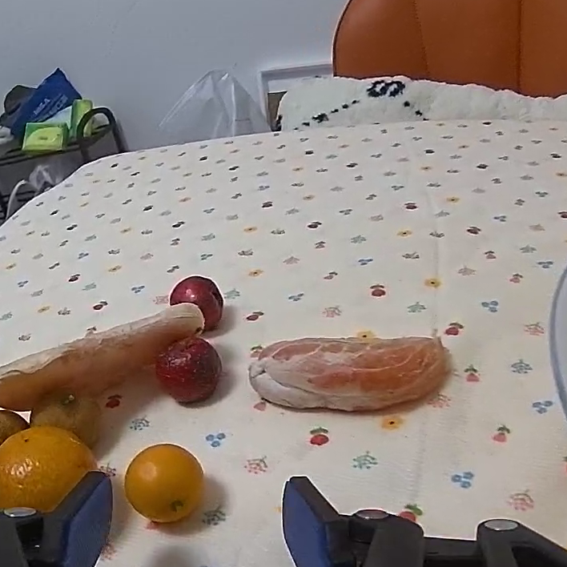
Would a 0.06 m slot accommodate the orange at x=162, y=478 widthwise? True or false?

True.

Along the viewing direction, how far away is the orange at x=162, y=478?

0.179 m.

